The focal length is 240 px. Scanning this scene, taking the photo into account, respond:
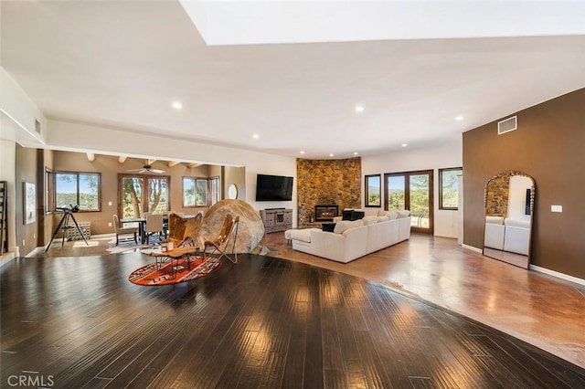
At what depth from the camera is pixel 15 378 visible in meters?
1.68

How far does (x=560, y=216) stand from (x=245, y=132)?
21.2ft

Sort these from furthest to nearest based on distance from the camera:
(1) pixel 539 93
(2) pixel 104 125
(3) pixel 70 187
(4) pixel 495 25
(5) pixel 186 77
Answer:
1. (3) pixel 70 187
2. (2) pixel 104 125
3. (1) pixel 539 93
4. (5) pixel 186 77
5. (4) pixel 495 25

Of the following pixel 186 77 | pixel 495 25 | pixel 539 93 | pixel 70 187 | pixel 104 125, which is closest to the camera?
pixel 495 25

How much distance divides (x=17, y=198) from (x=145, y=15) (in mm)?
5650

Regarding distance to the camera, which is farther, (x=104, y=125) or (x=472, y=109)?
(x=104, y=125)

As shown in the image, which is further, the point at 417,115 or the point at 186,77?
the point at 417,115

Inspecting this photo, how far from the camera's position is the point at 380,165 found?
9.56 m

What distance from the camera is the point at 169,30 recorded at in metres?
2.20

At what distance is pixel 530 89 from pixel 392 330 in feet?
14.1

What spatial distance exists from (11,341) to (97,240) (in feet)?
22.6

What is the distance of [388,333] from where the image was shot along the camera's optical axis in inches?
87.5

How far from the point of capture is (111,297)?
9.95 feet

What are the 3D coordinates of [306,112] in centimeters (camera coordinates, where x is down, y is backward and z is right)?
(-158, -455, 27)

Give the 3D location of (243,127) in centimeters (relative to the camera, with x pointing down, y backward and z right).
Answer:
(-158, -553, -115)

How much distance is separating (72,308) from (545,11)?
19.3 feet

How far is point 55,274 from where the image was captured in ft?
12.8

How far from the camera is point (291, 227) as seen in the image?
9.71 meters

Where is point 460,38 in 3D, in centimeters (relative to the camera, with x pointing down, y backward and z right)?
(-151, -228, 163)

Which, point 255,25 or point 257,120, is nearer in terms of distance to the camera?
point 255,25

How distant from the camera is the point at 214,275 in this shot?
12.9 ft

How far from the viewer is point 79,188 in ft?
27.9

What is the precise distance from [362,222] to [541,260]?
3.24 m
